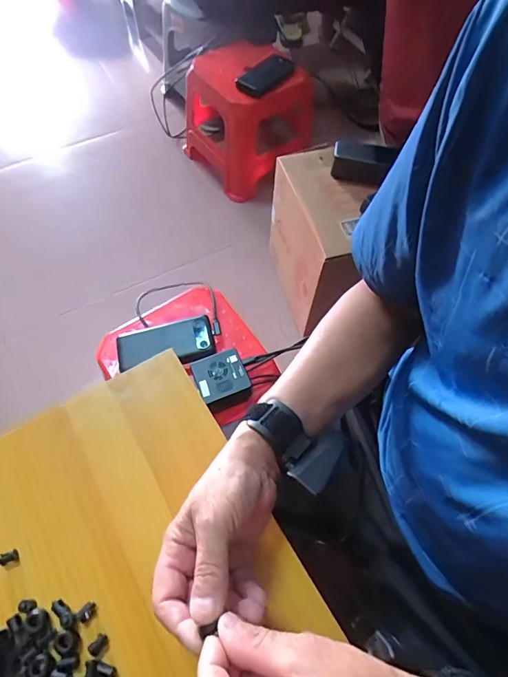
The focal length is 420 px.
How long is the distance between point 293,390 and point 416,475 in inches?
4.96

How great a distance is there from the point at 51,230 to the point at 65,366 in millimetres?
494

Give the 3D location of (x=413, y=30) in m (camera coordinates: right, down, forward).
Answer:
(0.245, -0.474, 0.652)

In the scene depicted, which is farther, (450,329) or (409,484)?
(409,484)

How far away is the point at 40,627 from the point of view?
1.079ft

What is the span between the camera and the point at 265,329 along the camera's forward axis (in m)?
1.063

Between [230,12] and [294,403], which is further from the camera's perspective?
[230,12]

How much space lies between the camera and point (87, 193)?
4.091ft

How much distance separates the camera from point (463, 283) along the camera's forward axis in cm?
26.7

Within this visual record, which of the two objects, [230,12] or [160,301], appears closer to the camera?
[160,301]

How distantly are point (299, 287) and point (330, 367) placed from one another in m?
0.524

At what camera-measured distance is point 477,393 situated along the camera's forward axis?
0.990ft

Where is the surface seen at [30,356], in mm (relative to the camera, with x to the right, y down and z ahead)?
(-511, 42, 969)

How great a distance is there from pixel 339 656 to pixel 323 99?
131.9cm

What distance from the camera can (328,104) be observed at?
123.6cm

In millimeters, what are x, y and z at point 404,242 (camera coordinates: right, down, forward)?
(114, -73, 322)

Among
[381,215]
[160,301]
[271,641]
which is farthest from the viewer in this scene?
[160,301]

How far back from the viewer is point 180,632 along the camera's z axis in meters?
0.279

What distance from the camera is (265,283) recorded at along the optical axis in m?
1.026

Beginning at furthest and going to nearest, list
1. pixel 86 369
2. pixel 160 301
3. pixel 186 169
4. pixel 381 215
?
1. pixel 186 169
2. pixel 86 369
3. pixel 160 301
4. pixel 381 215

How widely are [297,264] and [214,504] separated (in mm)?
654

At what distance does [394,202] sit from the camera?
324 millimetres

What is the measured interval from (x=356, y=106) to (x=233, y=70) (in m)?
0.425
